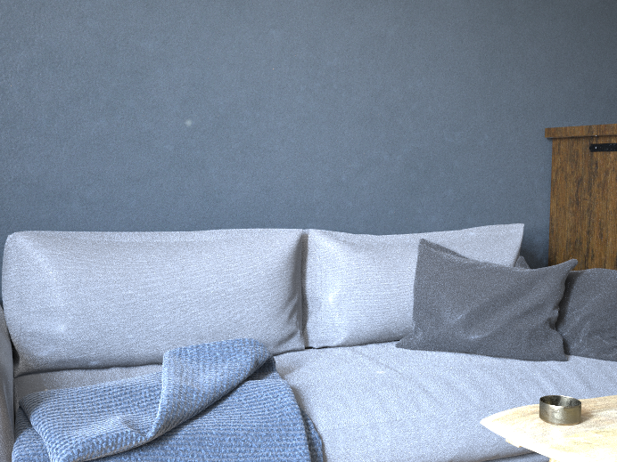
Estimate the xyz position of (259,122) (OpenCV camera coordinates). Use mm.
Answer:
(-166, -373, 2712)

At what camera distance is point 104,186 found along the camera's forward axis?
99.0 inches

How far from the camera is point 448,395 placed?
2.07 meters

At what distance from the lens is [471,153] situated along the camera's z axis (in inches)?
121

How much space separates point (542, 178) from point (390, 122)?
2.49 feet

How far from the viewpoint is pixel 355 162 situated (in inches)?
113

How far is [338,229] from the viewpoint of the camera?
286 cm

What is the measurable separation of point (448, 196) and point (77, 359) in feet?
5.07

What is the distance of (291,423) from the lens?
182cm

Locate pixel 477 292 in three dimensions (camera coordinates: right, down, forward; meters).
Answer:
(0.52, 0.19, 2.39)

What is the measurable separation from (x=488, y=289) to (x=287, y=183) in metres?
0.81

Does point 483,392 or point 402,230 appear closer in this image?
point 483,392

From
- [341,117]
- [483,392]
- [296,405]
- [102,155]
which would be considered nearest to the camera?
[296,405]

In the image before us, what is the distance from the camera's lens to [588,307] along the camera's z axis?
242 centimetres

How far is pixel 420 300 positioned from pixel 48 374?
1.10 metres

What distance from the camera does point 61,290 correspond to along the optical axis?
2.13 m

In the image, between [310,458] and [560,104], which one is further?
[560,104]

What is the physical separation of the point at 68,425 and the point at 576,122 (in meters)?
2.46

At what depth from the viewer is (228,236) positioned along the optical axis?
2398mm

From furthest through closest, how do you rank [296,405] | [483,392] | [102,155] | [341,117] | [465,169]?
[465,169] > [341,117] > [102,155] > [483,392] > [296,405]

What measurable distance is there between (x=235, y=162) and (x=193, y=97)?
0.26m

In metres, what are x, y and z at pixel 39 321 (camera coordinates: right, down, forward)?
(-0.71, 0.24, 2.13)

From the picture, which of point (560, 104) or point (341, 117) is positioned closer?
point (341, 117)
